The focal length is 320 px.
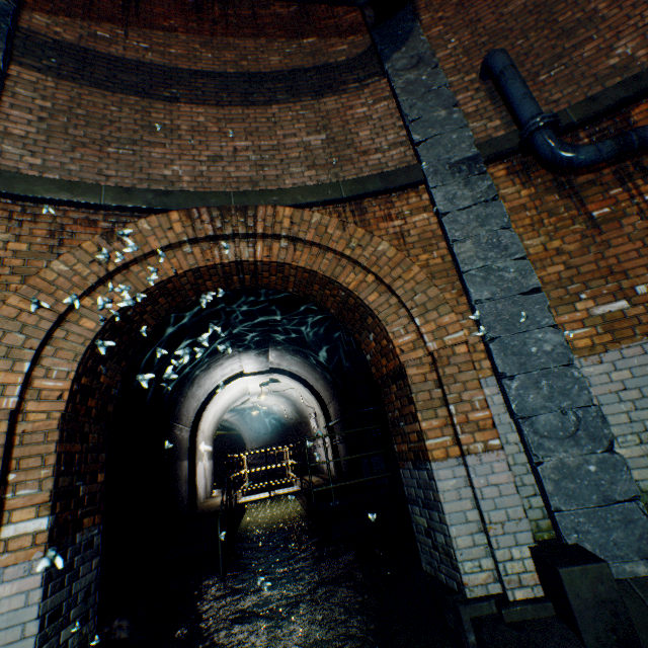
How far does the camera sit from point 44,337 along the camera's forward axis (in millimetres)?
2852

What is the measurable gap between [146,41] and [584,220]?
21.3 feet

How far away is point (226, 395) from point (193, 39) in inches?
414

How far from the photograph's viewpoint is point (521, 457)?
303 cm

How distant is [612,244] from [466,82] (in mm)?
2960

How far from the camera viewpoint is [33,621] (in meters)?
2.31

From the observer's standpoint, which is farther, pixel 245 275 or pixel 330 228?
pixel 245 275

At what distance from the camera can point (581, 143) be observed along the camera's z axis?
12.2 ft

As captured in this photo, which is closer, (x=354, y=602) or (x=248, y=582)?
(x=354, y=602)

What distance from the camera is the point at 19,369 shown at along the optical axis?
8.84ft

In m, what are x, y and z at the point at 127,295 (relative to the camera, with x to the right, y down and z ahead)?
(-0.53, -0.08, 0.87)

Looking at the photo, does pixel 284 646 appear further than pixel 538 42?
No

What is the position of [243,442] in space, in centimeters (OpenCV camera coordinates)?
(-755, 1115, 3038)

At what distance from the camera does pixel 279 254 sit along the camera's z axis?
394cm

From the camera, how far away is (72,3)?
467 centimetres

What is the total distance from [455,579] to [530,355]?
2.17 metres

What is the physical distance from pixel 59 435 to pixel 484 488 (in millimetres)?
3732

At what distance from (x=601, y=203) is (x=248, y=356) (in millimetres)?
8052

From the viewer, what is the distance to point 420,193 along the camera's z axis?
4.14 metres

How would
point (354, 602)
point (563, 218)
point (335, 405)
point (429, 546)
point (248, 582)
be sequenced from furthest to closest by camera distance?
point (335, 405)
point (248, 582)
point (354, 602)
point (563, 218)
point (429, 546)

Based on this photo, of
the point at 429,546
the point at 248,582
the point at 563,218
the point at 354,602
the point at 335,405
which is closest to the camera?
the point at 429,546

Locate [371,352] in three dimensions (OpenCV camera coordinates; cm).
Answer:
(61, 37, 420)

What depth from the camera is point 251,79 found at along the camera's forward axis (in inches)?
198
